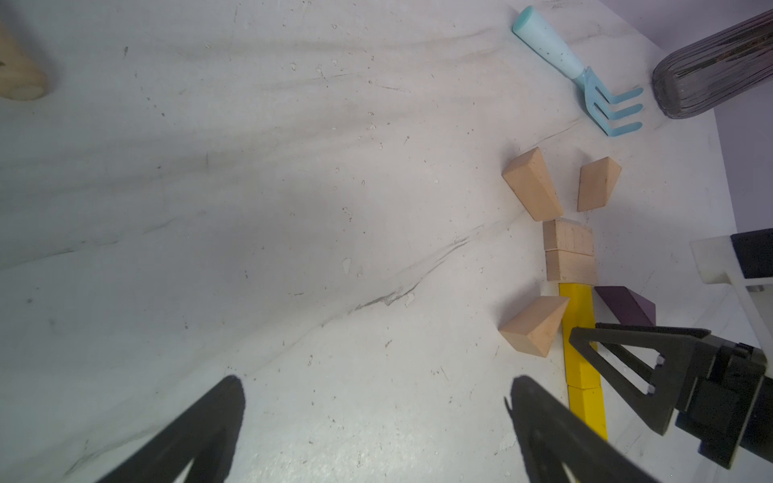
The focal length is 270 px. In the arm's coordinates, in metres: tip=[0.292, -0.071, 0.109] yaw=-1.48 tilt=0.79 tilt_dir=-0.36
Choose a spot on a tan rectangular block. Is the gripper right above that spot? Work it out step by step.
Tan rectangular block: pixel (570, 267)
Where the gripper would land: (322, 351)
Gap right in the picture ≈ 0.243 m
Gap up in the picture ≈ 0.060 m
Picture right, in the arm's axes = (cos(yaw), sin(yaw)) = (cos(-1.48), sin(-1.48)) = (0.091, -0.996)
Picture up, in the arm's axes = (-sin(yaw), cos(yaw)) = (0.996, 0.091)
Move = gap right × picture right + gap up × picture up = 0.243 × (0.091, -0.996) + 0.060 × (0.996, 0.091) = (0.082, -0.237) m
Goal = tip + move = (0.292, -0.071) + (0.082, -0.237) = (0.374, -0.308) m
Length of the move = √(0.082² + (-0.237)²) = 0.251 m
Lined up (within 0.02 m)? 0.251 ≥ 0.02, so no
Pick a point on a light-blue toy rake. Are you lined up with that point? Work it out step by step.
Light-blue toy rake: pixel (532, 27)
Where the gripper would land: (322, 351)
Gap right in the picture ≈ 0.216 m
Gap up in the picture ≈ 0.309 m
Picture right, in the arm's axes = (cos(yaw), sin(yaw)) = (cos(-1.48), sin(-1.48)) = (0.091, -0.996)
Picture up, in the arm's axes = (-sin(yaw), cos(yaw)) = (0.996, 0.091)
Move = gap right × picture right + gap up × picture up = 0.216 × (0.091, -0.996) + 0.309 × (0.996, 0.091) = (0.327, -0.187) m
Goal = tip + move = (0.292, -0.071) + (0.327, -0.187) = (0.619, -0.258) m
Length of the move = √(0.327² + (-0.187)²) = 0.377 m
Lined up (within 0.02 m)? 0.377 ≥ 0.02, so no
